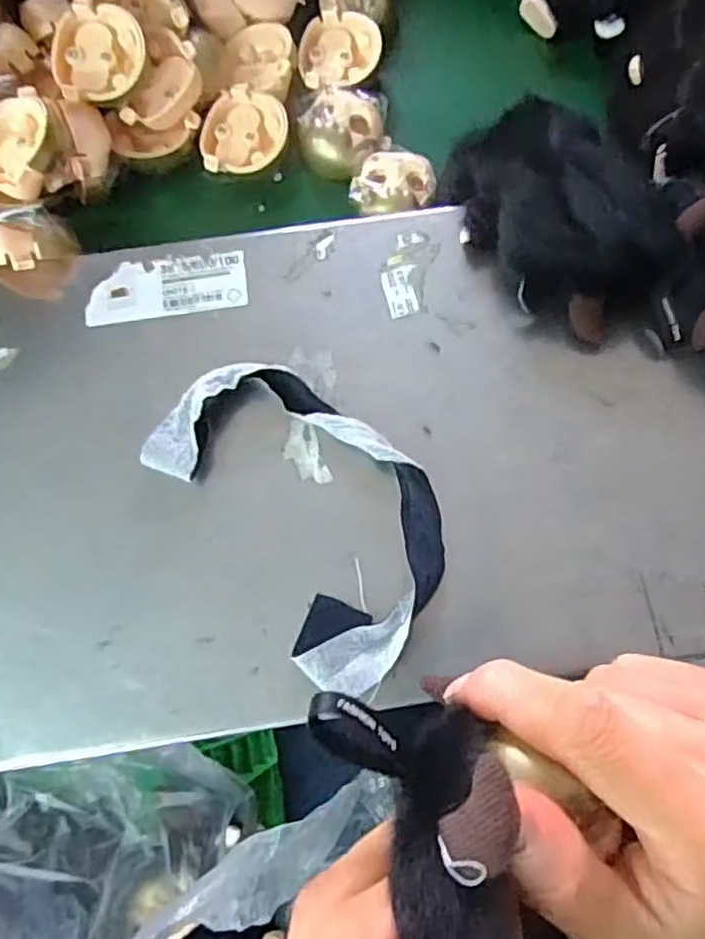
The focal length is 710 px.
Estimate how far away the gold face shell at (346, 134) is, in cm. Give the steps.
Opposite edges: (341, 88), (341, 181)
Physical span ≈ 5.2 cm
Span in the image = 181 - 88 = 93 px
Depth = focal length * physical span / span in the image = 710 * 5.2 / 93 = 39.7 cm
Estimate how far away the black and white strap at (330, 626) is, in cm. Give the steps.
Opposite edges: (198, 376), (404, 648)
Physical span ≈ 15.3 cm
Span in the image = sqrt((404 - 198)^2 + (648 - 376)^2) = 341 px
Depth = focal length * physical span / span in the image = 710 * 15.3 / 341 = 31.9 cm
